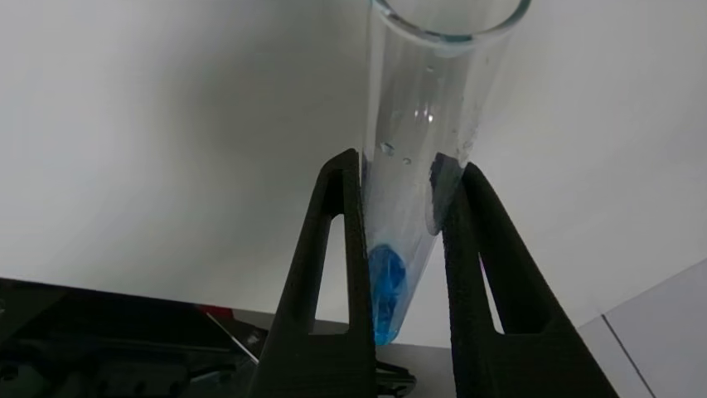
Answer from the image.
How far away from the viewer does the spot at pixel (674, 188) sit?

It's 44.4 centimetres away.

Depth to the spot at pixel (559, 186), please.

Roughly 36.8 centimetres.

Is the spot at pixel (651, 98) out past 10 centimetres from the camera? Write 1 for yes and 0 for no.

1

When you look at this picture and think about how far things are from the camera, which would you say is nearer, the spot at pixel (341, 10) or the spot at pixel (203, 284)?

That's the spot at pixel (341, 10).

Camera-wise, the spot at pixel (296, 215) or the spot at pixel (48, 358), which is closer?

The spot at pixel (296, 215) is closer.

